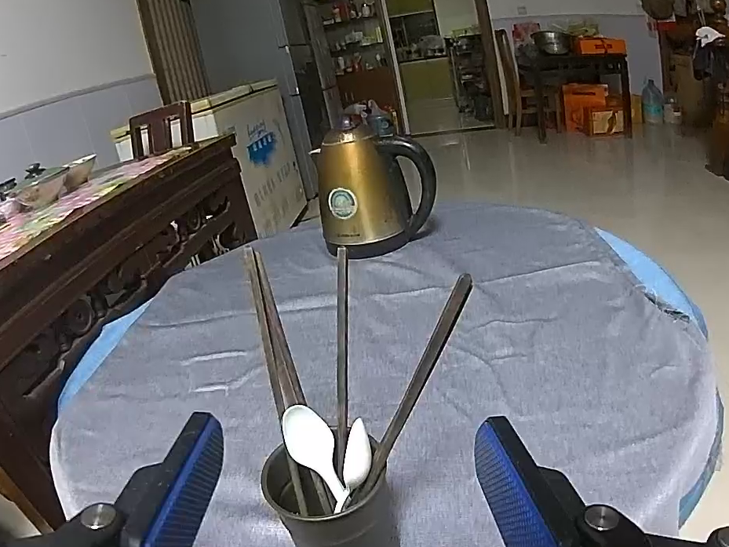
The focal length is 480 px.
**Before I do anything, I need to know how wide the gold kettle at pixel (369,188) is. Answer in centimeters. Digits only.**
19.7

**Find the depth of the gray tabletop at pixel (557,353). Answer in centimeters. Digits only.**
48.6

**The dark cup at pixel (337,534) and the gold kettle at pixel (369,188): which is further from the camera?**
gold kettle

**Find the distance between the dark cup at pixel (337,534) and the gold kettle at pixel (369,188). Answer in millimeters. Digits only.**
596

